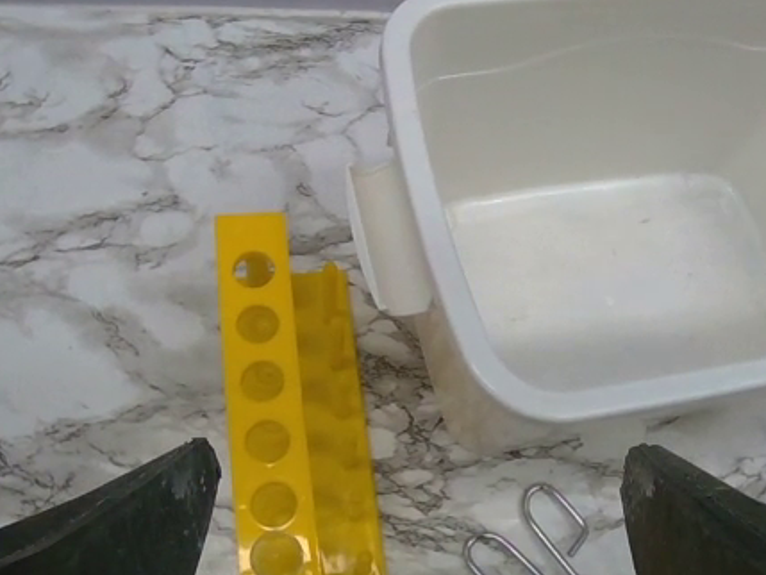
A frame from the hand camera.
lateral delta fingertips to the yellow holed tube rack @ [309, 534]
left by 62 mm
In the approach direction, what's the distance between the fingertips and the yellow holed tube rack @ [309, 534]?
roughly 77 mm
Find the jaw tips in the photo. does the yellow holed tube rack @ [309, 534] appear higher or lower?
lower
